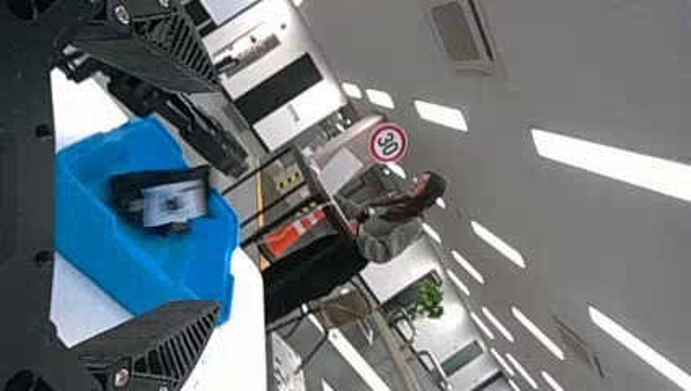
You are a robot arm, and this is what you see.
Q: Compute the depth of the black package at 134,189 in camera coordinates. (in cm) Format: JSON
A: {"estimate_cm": 48}
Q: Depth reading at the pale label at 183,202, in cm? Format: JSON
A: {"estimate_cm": 51}
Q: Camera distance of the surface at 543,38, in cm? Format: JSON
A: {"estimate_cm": 236}
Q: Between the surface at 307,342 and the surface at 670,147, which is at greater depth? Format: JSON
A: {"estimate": "surface at 307,342"}
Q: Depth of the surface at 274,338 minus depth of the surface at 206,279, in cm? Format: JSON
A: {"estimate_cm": 212}
